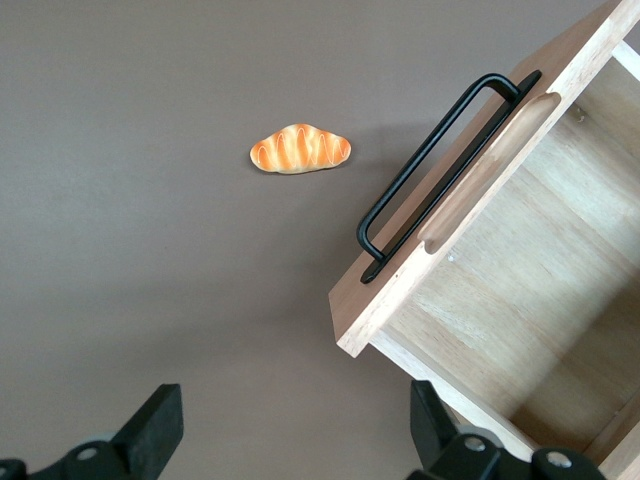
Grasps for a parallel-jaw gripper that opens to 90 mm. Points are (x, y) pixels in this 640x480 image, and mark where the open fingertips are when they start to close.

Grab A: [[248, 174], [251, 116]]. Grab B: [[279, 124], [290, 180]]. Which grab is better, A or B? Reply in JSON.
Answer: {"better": "B", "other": "slips"}

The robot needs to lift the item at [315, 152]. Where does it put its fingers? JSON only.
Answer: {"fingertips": [[297, 118], [303, 180]]}

